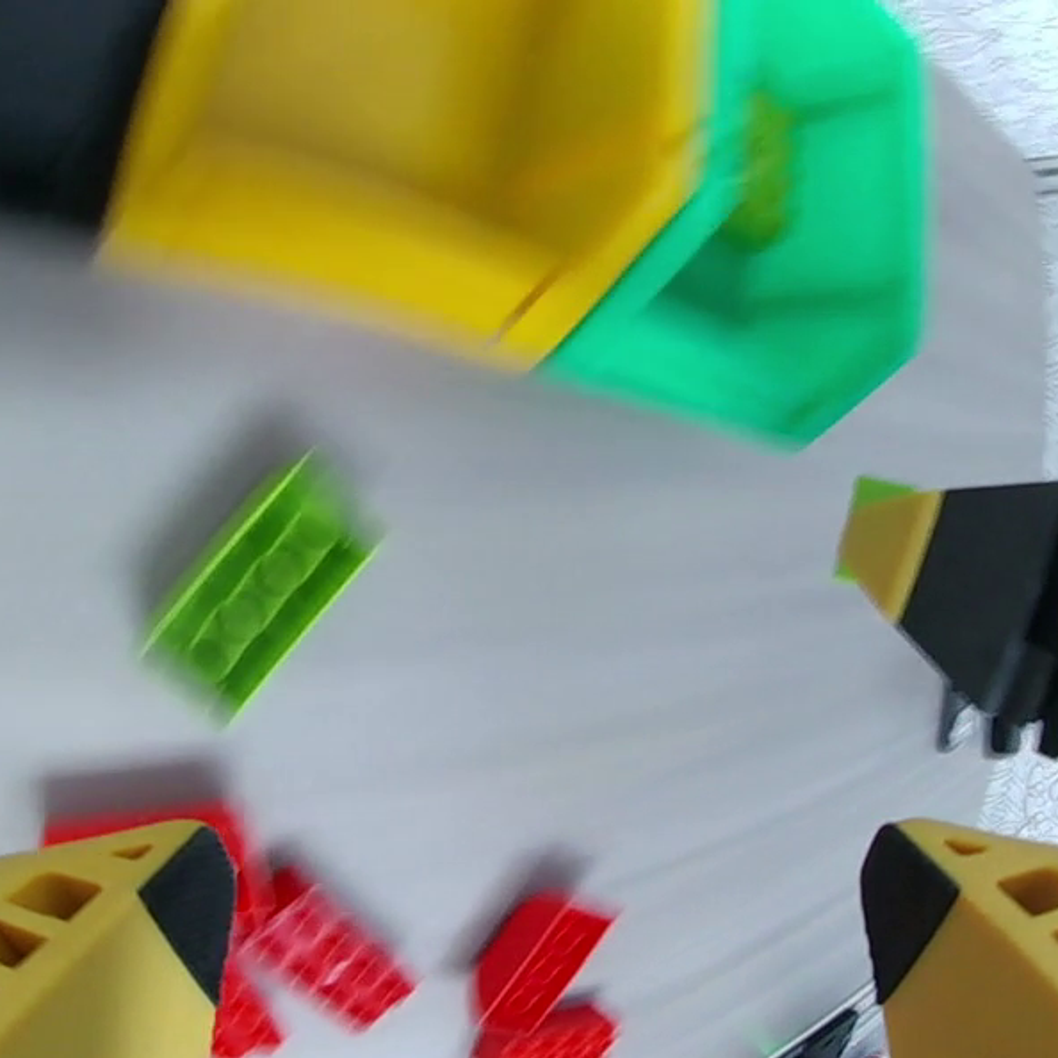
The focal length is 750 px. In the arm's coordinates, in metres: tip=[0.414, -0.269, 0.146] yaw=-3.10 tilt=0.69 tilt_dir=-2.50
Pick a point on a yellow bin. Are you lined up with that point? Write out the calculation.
Yellow bin: at (444, 171)
Where the gripper would land if lowered vertically: (284, 675)
Offset right in the picture ≈ 0.054 m
Offset up in the picture ≈ 0.142 m
Picture right, in the arm's axes = (cos(yaw), sin(yaw)) = (cos(-3.10), sin(-3.10)) = (-0.999, -0.042)
Picture up, in the arm's axes = (-sin(yaw), cos(yaw)) = (0.042, -0.999)
Move = offset right * picture right + offset up * picture up = 0.054 * (-0.999, -0.042) + 0.142 * (0.042, -0.999) = (-0.048, -0.144) m
Target = tip + move = (0.414, -0.269) + (-0.048, -0.144) = (0.366, -0.413) m
Distance to move = sqrt((-0.048)^2 + (-0.144)^2) = 0.152 m
Lined up (within 0.02 m)? 0.152 >= 0.02, so no
